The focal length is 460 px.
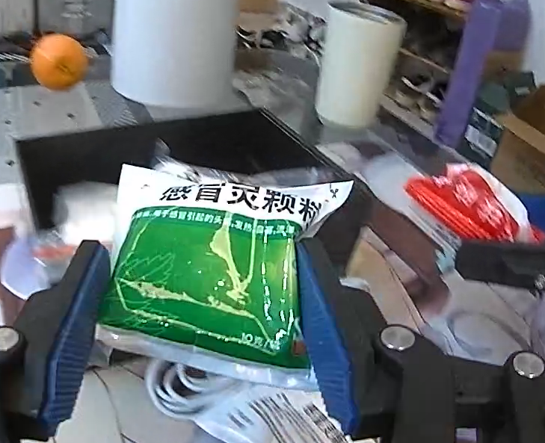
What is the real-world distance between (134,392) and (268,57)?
22.21 inches

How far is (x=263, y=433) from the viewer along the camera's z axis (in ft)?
0.634

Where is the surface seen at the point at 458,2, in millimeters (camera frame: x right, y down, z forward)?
(694, -735, 1412)

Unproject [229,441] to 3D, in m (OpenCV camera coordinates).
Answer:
(-0.016, 0.101, 0.193)

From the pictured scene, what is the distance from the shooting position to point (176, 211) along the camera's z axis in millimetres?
126

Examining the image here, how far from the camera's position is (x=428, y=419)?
66 millimetres

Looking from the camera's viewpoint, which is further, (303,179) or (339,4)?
(339,4)

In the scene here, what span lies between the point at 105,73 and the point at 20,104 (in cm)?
13.3

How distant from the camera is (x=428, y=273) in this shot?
327 millimetres

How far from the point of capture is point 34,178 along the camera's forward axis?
239mm

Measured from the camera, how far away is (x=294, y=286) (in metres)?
0.118

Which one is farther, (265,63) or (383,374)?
(265,63)

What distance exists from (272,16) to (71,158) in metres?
2.568

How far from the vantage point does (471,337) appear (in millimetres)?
281

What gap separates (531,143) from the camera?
117.4 centimetres

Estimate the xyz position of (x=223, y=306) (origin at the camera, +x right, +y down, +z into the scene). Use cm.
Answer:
(-1.2, 2.1, 11.4)

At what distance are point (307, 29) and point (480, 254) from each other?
2167mm

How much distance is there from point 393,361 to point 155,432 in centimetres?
15.8

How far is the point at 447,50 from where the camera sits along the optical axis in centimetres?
159.0

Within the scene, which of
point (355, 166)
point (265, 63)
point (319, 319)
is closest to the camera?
point (319, 319)

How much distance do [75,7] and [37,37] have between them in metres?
0.225

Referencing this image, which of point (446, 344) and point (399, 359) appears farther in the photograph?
point (446, 344)

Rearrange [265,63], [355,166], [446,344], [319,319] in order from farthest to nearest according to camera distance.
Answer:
[265,63] > [355,166] > [446,344] > [319,319]
